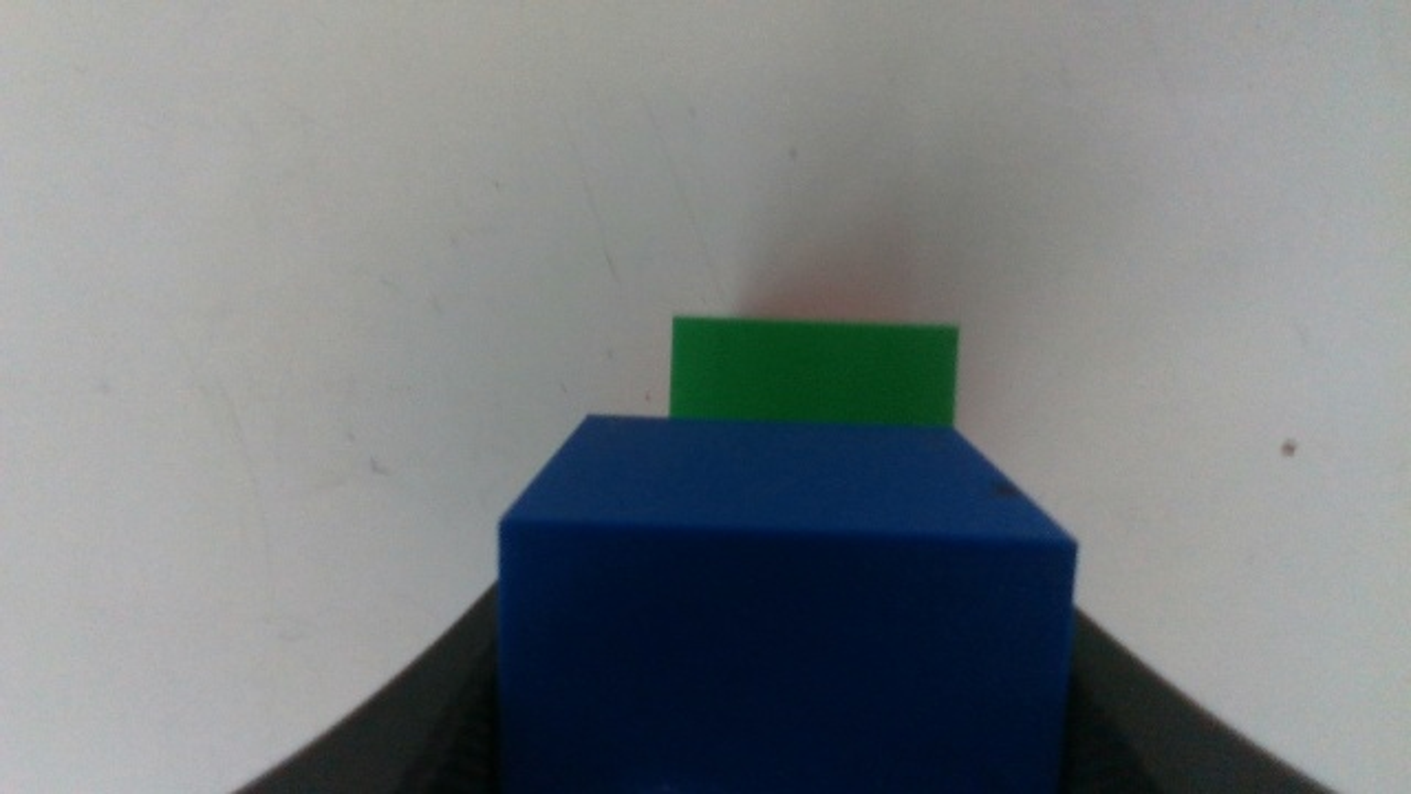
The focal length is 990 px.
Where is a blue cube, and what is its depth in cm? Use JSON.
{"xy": [785, 585], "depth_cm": 9.0}
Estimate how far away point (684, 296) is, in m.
0.263
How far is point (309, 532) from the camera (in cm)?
26.7
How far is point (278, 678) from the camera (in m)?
0.267
